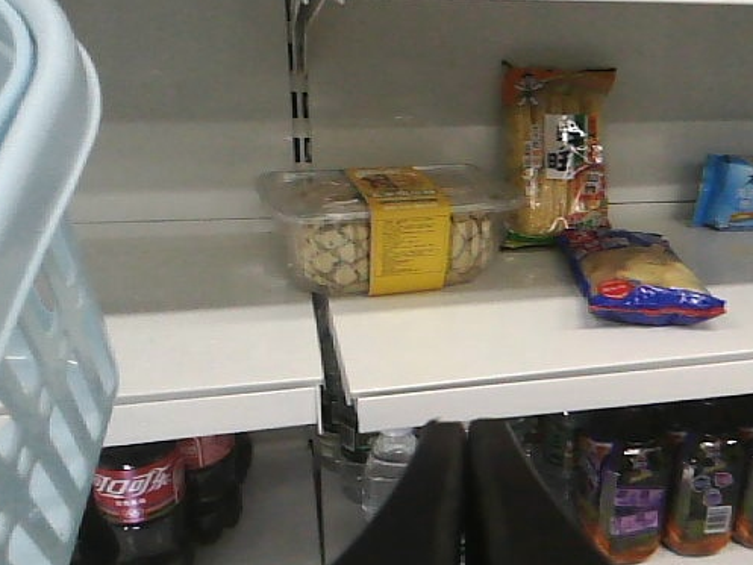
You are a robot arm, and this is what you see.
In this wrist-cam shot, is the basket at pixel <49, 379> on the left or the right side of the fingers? The basket at pixel <49, 379>? left.
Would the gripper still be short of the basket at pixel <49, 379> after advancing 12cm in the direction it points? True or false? false
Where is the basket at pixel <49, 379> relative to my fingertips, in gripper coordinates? The gripper should go 11.4cm to the left, 2.6cm down and 8.2cm forward.
